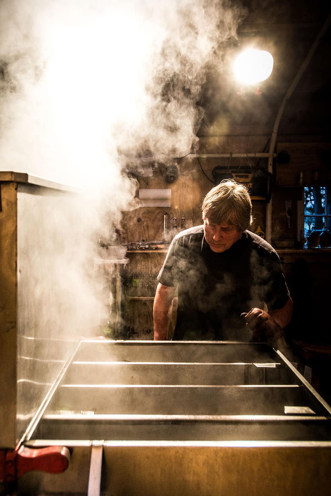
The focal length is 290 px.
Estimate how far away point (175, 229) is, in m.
4.500
